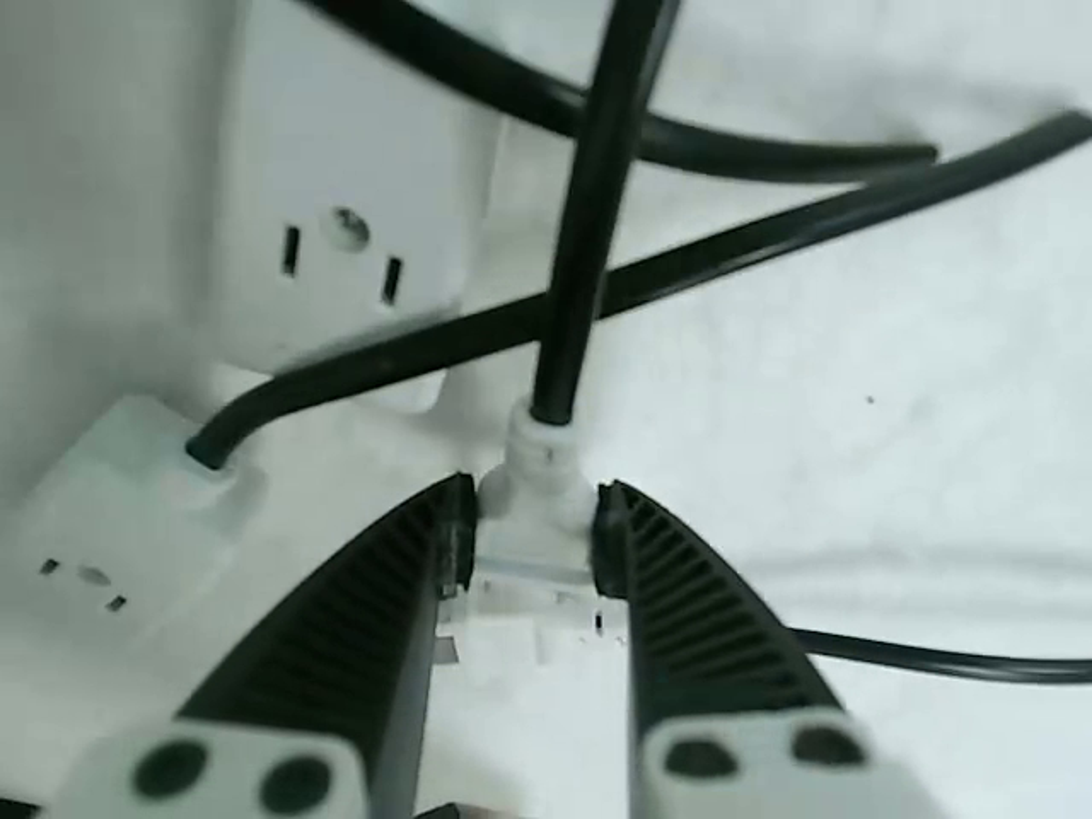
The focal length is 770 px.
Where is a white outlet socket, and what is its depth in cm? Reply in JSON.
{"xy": [359, 166], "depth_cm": 8.2}
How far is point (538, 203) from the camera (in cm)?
10.4
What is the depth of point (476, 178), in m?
0.084
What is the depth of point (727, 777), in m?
0.071
